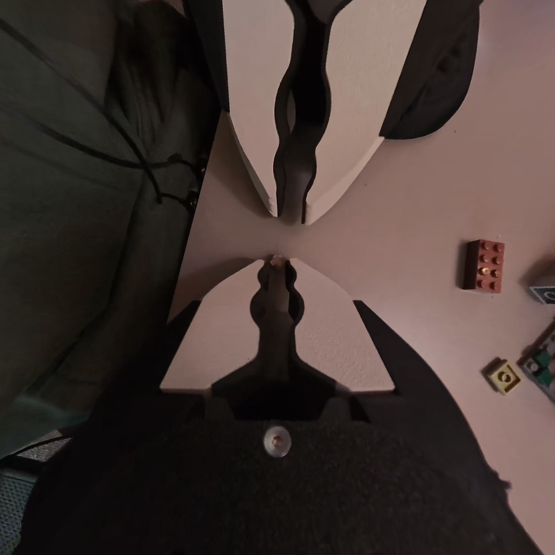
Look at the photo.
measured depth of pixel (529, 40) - 0.169 meters
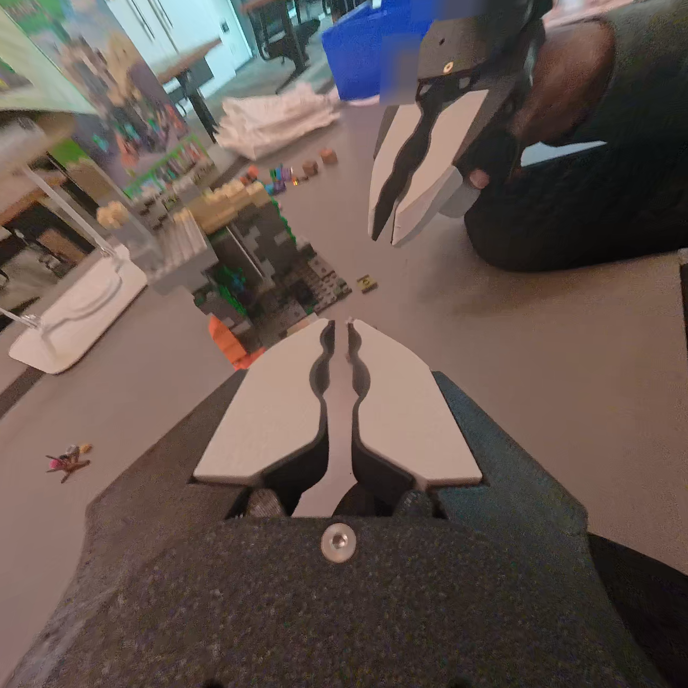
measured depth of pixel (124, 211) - 0.196 meters
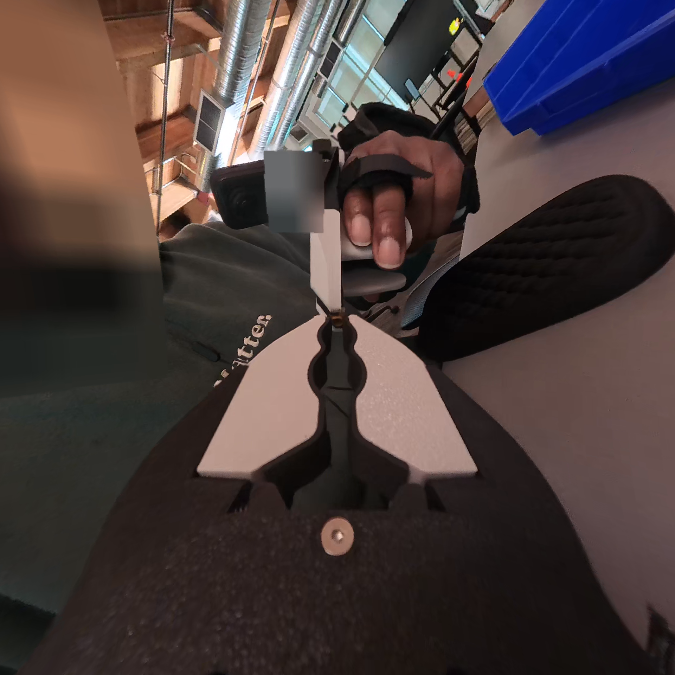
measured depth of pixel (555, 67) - 0.349 meters
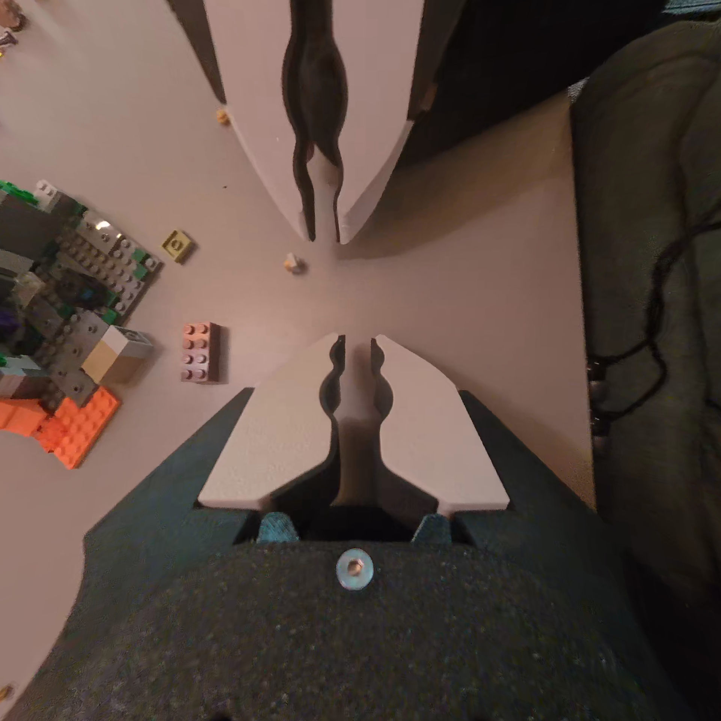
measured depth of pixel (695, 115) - 0.104 meters
